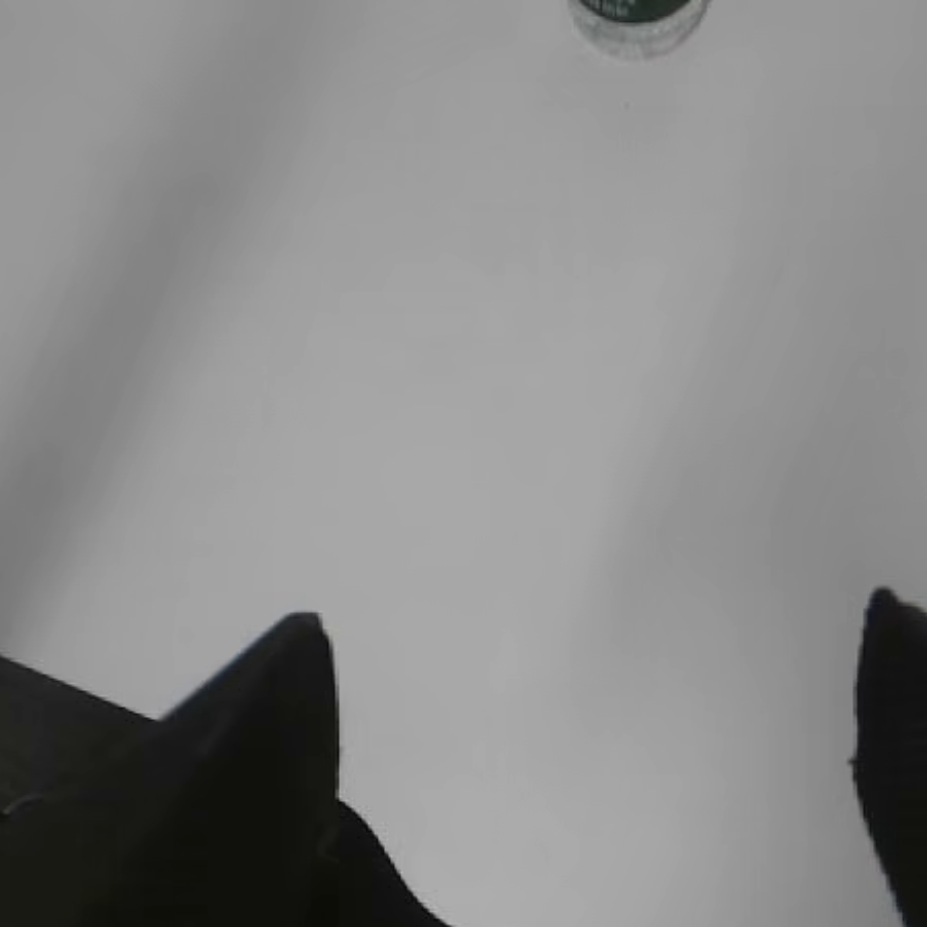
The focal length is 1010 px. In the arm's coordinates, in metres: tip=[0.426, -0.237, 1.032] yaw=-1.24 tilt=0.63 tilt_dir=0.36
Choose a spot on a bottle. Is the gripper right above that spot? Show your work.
Bottle: pixel (623, 31)
Where the gripper would land: (600, 666)
Error right in the image: about 0.014 m
Error up in the image: about 0.273 m
Image right, in the arm's axes = (cos(yaw), sin(yaw)) = (cos(-1.24), sin(-1.24)) = (0.325, -0.946)
Image up, in the arm's axes = (-sin(yaw), cos(yaw)) = (0.946, 0.325)
Move = error right * image right + error up * image up = 0.014 * (0.325, -0.946) + 0.273 * (0.946, 0.325) = (0.263, 0.075) m
New position = tip + move = (0.426, -0.237) + (0.263, 0.075) = (0.689, -0.162) m
Distance to move = sqrt(0.263^2 + 0.075^2) = 0.273 m
Lined up (within 0.02 m)? 0.273 >= 0.02, so no
